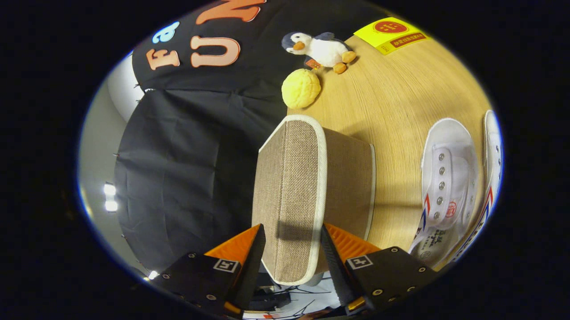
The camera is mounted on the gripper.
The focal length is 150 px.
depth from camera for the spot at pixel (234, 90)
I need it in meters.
0.861 m.
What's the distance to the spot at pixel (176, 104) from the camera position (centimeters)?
78.9 cm.
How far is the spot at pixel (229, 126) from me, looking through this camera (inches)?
36.8 in.
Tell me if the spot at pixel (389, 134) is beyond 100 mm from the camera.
Yep.
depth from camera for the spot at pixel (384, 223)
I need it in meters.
0.208 m.
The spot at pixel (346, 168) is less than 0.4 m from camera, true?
Yep.
